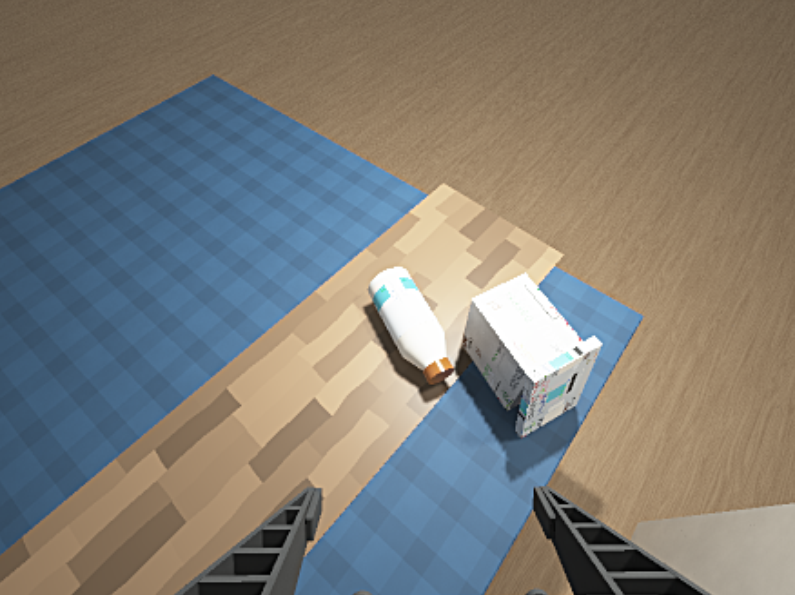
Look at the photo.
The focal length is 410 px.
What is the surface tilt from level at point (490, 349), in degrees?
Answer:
90
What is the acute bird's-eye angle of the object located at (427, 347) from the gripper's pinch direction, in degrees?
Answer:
64
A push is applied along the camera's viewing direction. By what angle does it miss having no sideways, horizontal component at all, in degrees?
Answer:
32
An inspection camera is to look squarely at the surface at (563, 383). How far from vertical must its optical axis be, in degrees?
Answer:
78
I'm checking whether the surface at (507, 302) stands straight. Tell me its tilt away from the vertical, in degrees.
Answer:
90
